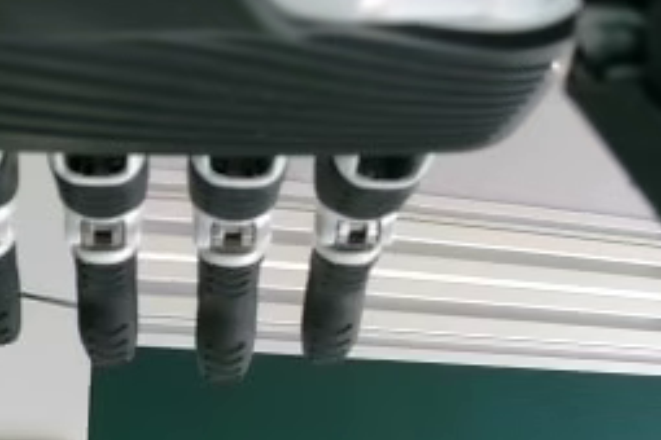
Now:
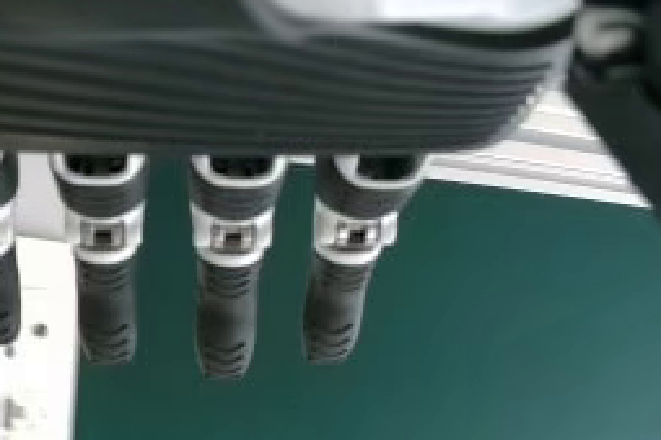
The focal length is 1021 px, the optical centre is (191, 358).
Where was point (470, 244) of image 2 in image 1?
[466, 422]
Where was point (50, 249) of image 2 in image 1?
out of view
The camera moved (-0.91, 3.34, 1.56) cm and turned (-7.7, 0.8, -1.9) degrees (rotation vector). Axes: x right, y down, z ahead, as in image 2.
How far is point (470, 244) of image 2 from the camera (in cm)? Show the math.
Match in image 1: (466, 422)
Lens distortion: too large to triangulate
Depth by eye ~ 63.3 cm
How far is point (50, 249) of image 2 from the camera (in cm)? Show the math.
Match in image 1: out of view, so can't triangulate
Depth by eye ~ 53.3 cm
